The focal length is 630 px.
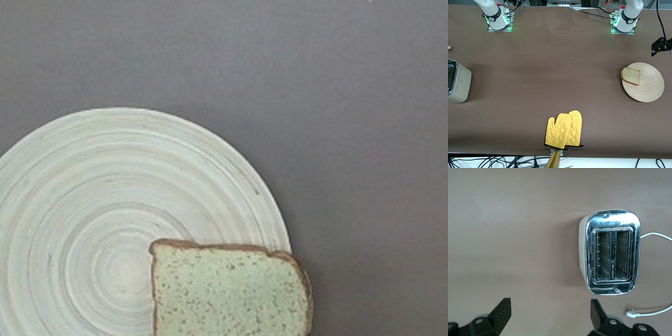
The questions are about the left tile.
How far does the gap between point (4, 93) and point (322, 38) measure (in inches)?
11.54

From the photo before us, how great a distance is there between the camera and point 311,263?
582mm

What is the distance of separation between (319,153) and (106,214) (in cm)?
20.2

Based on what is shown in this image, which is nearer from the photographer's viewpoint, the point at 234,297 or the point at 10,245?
the point at 234,297

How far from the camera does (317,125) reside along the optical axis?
57.2 cm

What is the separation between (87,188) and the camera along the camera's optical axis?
57.4 centimetres

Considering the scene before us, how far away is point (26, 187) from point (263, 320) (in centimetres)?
24.0

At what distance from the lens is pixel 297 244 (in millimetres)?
581

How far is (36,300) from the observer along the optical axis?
582mm

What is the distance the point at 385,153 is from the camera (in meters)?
0.570

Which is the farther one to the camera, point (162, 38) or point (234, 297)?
point (162, 38)

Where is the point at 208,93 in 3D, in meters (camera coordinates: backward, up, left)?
(-0.576, 0.067, 0.013)

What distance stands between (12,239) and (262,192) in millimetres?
230

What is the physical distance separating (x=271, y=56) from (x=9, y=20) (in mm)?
239

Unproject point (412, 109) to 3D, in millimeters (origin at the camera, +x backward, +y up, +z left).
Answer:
(-565, 53, -172)

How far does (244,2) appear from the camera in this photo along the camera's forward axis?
0.568m

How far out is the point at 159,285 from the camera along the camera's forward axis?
560 mm

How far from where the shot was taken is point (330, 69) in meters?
0.567

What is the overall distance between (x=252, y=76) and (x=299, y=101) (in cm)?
4.8

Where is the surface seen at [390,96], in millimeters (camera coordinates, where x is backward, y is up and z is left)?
(-566, 65, -151)
